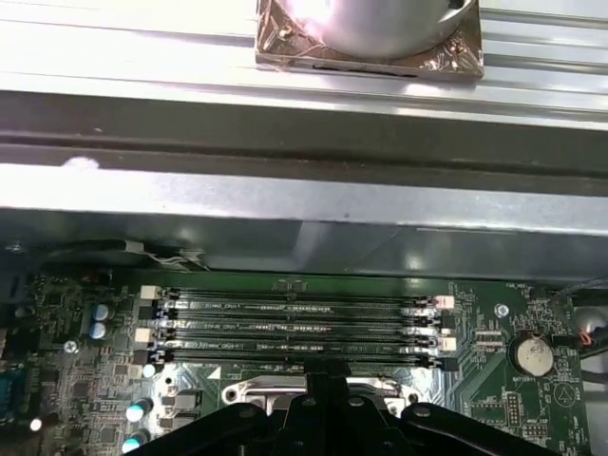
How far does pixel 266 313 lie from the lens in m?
0.200

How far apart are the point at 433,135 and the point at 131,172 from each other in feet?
0.160

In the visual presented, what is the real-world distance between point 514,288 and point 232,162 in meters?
0.208

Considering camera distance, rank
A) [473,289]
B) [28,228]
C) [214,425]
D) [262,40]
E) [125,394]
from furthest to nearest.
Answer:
[262,40]
[473,289]
[125,394]
[28,228]
[214,425]

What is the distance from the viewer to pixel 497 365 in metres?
0.205

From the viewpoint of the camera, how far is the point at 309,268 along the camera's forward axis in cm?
18.8

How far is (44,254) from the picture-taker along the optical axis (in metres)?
0.151

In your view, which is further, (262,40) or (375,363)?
(262,40)

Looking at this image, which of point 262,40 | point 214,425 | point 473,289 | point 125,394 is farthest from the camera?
point 262,40

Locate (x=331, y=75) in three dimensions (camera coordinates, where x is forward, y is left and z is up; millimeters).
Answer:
(258, -20, 109)

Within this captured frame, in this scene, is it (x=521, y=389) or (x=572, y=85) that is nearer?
(x=521, y=389)

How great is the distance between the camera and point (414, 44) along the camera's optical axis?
24.7 centimetres

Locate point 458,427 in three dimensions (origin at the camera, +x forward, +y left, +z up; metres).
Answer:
(0.100, -0.042, -0.052)

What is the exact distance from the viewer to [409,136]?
0.061 meters

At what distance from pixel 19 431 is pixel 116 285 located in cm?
8.0

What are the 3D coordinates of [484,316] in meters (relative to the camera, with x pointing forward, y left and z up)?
(0.210, -0.102, -0.047)

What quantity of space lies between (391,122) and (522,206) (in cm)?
2.6

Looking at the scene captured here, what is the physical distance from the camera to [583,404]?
0.204 metres

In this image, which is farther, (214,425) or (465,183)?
(214,425)

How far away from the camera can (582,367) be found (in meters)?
0.220

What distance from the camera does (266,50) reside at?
0.818 ft

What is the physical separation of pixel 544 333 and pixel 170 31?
11.82 inches

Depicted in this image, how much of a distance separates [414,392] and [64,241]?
0.592 ft
